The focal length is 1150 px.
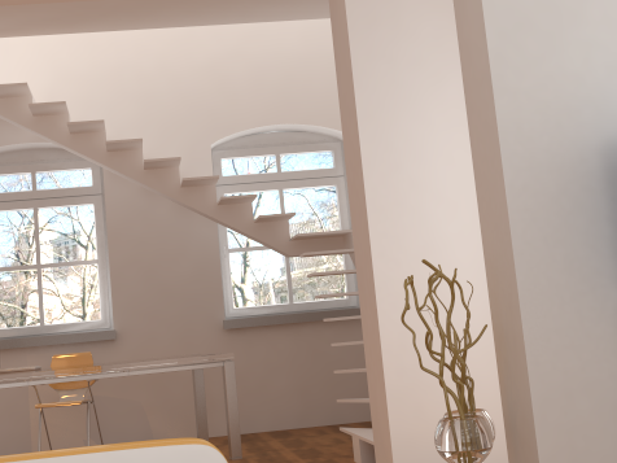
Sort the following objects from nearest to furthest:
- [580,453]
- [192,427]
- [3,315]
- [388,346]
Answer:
[580,453] → [388,346] → [192,427] → [3,315]

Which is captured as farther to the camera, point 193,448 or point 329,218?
point 329,218

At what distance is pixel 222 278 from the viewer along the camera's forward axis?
10.7m

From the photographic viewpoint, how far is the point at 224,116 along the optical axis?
10521 mm

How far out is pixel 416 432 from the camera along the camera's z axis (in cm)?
652

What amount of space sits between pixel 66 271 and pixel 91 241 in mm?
408

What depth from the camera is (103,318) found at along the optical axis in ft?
34.5

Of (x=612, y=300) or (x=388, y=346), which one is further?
(x=388, y=346)

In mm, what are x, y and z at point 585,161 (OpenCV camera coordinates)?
(1004, -257, 4214)

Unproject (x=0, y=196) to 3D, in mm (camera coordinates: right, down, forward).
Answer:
(-2834, -320, 10486)

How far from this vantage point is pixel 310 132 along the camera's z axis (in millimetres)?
10982

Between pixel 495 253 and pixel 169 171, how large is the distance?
5.74 metres

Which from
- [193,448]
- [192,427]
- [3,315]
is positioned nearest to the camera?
[193,448]

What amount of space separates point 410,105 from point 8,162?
5.13 meters

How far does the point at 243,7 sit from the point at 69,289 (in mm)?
4586

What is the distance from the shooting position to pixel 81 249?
484 inches

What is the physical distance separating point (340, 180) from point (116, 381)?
2799mm

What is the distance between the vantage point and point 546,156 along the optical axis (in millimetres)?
4197

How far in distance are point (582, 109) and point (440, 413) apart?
108 inches

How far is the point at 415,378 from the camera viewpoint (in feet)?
21.5

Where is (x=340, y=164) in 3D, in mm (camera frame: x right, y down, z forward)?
(302, -646, 10977)

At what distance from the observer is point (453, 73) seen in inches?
265

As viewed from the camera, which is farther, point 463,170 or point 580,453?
point 463,170
